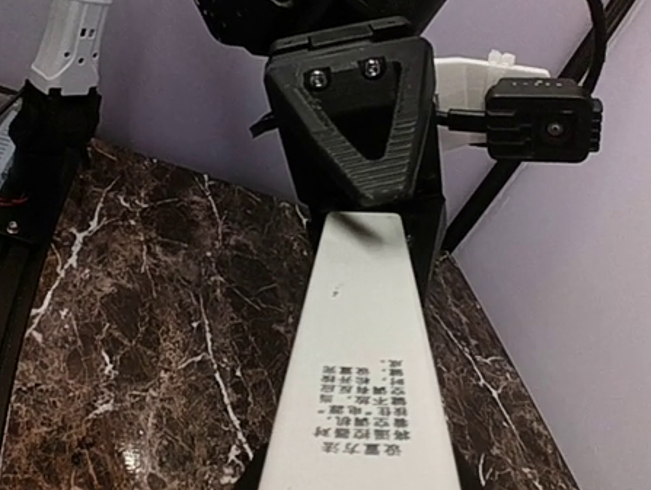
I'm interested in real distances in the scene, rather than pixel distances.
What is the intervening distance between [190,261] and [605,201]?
2.105 ft

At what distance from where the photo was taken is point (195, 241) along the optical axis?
63.0 centimetres

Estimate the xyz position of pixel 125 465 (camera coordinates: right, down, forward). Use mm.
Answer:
(-165, 183, 364)

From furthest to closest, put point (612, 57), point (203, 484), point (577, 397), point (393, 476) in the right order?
1. point (612, 57)
2. point (577, 397)
3. point (203, 484)
4. point (393, 476)

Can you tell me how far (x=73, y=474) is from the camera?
1.095 feet

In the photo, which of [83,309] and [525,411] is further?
[525,411]

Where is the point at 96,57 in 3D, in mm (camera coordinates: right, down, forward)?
(-236, -186, 448)

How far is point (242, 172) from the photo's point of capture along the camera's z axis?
32.13 inches

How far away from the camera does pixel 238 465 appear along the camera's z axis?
16.54 inches

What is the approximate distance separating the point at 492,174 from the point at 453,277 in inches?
8.85

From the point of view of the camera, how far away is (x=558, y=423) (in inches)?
27.48

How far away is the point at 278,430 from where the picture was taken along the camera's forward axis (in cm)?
7.5

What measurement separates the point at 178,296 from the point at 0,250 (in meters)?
0.20

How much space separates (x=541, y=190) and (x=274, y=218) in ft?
1.60

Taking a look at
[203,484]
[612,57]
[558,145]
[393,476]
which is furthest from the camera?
[612,57]

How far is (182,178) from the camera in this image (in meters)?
0.72

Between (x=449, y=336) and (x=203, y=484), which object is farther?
(x=449, y=336)

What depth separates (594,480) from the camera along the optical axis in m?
0.61

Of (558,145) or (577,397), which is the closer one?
(558,145)

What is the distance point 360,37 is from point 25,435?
0.38 meters

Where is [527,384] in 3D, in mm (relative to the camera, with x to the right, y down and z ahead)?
(337, 239, 774)

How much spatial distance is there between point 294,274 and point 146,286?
219mm

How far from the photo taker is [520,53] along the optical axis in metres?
0.80
